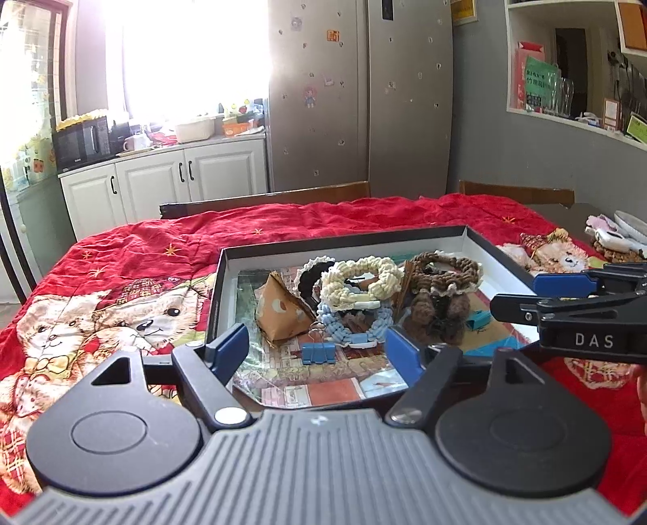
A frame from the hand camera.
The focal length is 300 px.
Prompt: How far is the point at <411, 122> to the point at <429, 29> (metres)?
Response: 0.52 m

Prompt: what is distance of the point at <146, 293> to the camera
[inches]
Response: 12 in

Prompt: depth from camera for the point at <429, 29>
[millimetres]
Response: 1079 mm

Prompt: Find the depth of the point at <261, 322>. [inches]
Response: 9 in

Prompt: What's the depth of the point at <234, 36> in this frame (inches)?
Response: 61 in

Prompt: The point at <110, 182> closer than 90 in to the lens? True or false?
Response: true

